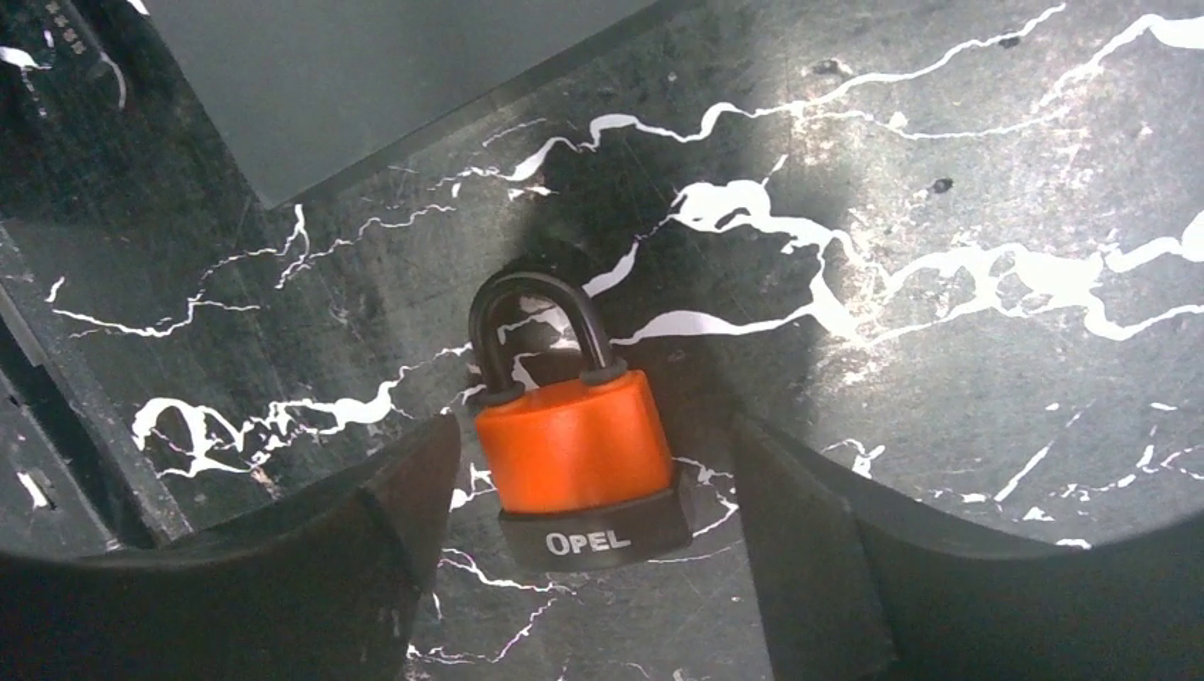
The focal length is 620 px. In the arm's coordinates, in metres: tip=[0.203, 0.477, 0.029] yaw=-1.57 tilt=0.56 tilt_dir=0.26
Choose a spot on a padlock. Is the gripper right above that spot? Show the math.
Padlock: at (575, 447)
Going straight down, the gripper lands at: (595, 425)
Gap right in the image ≈ -0.003 m
Gap up in the image ≈ 0.000 m
Image right, in the arm's axes = (cos(yaw), sin(yaw)) = (cos(-1.57), sin(-1.57)) = (0.001, -1.000)
Image up, in the arm's axes = (-sin(yaw), cos(yaw)) = (1.000, 0.001)
Move = gap right * image right + gap up * image up = -0.003 * (0.001, -1.000) + 0.000 * (1.000, 0.001) = (0.000, 0.003) m
Goal = tip + move = (0.203, 0.477) + (0.000, 0.003) = (0.203, 0.480) m
Length of the move = sqrt(0.000^2 + 0.003^2) = 0.003 m
Lined up (within 0.02 m)? 0.003 < 0.02, so yes
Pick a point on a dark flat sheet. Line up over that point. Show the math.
Dark flat sheet: at (384, 73)
Going straight down, the gripper lands at: (595, 425)
Gap right in the image ≈ -0.035 m
Gap up in the image ≈ 0.078 m
Image right, in the arm's axes = (cos(yaw), sin(yaw)) = (cos(-1.57), sin(-1.57)) = (0.001, -1.000)
Image up, in the arm's axes = (-sin(yaw), cos(yaw)) = (1.000, 0.001)
Move = gap right * image right + gap up * image up = -0.035 * (0.001, -1.000) + 0.078 * (1.000, 0.001) = (0.078, 0.035) m
Goal = tip + move = (0.203, 0.477) + (0.078, 0.035) = (0.281, 0.512) m
Length of the move = sqrt(0.078^2 + 0.035^2) = 0.085 m
Lined up before moving (within 0.02 m)? 0.085 >= 0.02, so no
